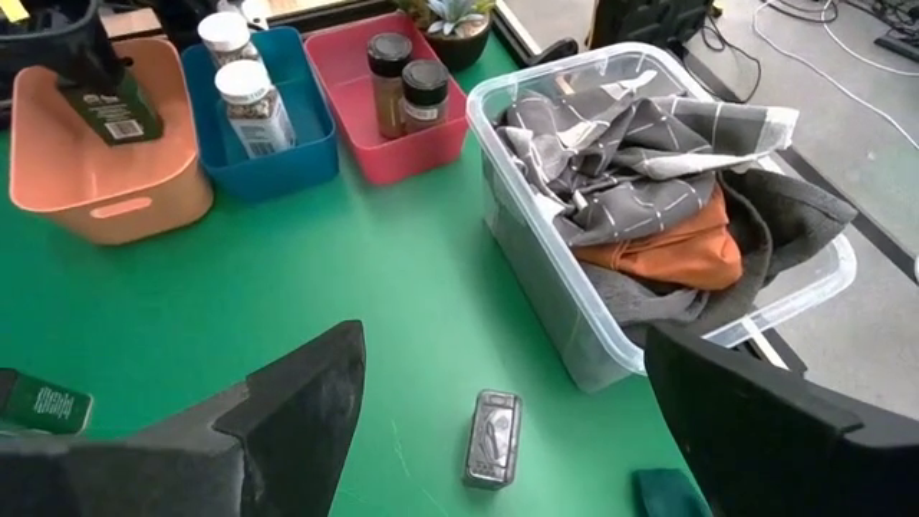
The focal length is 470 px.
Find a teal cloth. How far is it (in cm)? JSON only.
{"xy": [665, 490], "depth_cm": 34.8}
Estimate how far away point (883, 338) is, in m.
1.401
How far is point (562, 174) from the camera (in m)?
0.350
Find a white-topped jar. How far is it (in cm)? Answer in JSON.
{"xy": [256, 114], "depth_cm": 43.6}
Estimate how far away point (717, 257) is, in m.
0.303
